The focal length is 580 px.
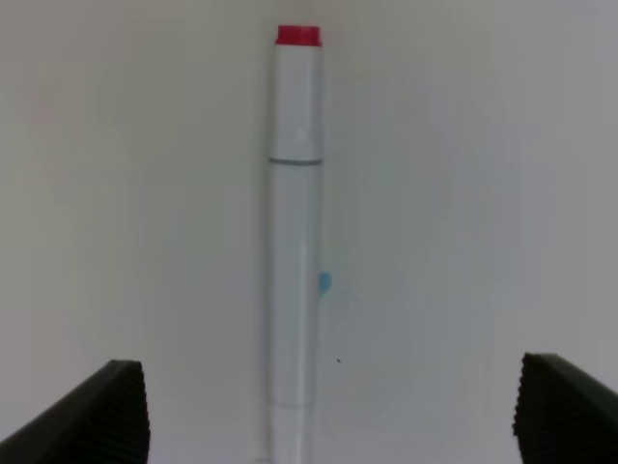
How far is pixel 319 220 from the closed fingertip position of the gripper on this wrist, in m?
0.07

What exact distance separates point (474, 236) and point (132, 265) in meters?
0.11

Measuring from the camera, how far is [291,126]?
165 mm

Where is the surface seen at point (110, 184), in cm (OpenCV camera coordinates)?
(-6.4, -1.6, 18.6)

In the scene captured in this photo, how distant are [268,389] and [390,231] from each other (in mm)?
67

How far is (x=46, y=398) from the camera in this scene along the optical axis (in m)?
0.21

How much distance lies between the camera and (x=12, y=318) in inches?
8.11

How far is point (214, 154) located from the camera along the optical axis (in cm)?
17.9

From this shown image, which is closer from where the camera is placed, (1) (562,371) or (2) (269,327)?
(1) (562,371)

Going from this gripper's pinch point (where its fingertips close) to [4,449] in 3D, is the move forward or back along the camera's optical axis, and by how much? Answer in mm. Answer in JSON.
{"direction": "back", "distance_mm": 37}

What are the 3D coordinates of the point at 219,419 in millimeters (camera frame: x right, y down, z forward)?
(-34, 65, 210)

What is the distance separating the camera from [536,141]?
16.9 cm

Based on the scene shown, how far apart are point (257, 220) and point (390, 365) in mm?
66

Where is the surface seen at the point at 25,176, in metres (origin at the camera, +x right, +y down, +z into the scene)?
(-0.092, -0.019, 0.188)

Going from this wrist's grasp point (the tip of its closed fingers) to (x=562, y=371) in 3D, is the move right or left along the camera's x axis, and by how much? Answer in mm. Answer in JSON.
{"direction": "right", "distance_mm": 42}

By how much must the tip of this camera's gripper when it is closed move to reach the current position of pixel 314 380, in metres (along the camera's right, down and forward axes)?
(-0.003, 0.019, 0.074)

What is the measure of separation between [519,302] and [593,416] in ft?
0.30

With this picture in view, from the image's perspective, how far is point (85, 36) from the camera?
0.563 feet

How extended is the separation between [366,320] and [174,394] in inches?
2.93

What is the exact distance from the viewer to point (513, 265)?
0.594ft

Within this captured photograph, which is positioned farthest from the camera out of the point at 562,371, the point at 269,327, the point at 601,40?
the point at 269,327

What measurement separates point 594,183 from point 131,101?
138mm

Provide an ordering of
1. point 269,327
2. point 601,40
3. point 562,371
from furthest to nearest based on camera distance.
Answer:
1. point 269,327
2. point 601,40
3. point 562,371

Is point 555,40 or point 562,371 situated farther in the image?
point 555,40

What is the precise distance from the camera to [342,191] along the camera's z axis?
0.589 feet

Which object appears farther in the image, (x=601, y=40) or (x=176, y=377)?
(x=176, y=377)

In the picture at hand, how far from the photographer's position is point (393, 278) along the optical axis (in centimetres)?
18.6
